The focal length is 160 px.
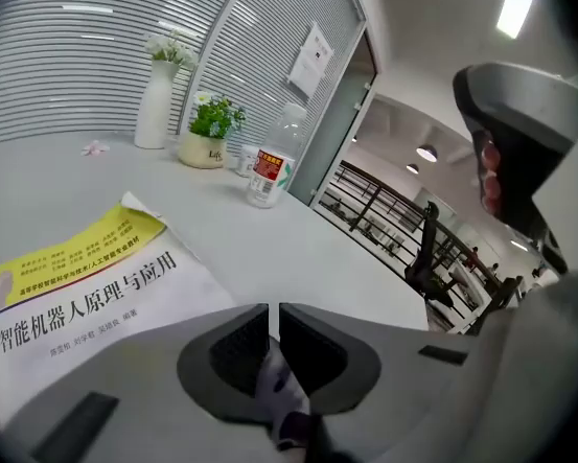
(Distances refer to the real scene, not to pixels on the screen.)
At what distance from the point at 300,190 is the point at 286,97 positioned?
63.75 inches

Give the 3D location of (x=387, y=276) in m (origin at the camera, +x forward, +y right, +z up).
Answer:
(0.300, 0.204, -0.094)

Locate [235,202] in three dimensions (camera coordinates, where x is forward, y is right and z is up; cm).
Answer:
(27.6, -9.8, 5.4)

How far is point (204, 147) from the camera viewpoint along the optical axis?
31.0 cm

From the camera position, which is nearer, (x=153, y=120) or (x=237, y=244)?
(x=237, y=244)

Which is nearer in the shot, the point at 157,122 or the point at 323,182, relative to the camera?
the point at 157,122

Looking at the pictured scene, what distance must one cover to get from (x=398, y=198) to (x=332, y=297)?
9.103 ft

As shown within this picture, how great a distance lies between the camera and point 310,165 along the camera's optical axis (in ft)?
7.482

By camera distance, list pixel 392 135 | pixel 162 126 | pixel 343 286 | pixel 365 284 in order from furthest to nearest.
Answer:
1. pixel 392 135
2. pixel 162 126
3. pixel 365 284
4. pixel 343 286

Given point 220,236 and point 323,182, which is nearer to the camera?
point 220,236

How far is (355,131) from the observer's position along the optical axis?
194.1 cm

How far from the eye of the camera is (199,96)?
0.716ft

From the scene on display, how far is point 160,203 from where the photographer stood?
18.0 cm

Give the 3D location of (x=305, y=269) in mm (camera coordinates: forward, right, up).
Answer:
(212, 23, -51)

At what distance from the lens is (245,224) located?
235 millimetres

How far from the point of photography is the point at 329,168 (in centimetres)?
221.7

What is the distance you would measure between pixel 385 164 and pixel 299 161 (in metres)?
4.007

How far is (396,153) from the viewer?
150.97 inches

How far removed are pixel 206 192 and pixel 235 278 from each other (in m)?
0.186

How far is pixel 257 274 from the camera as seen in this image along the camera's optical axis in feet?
0.554

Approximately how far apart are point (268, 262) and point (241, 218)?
0.303ft

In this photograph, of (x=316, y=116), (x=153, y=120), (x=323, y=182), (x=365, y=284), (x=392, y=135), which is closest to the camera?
(x=365, y=284)

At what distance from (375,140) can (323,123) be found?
2928 millimetres
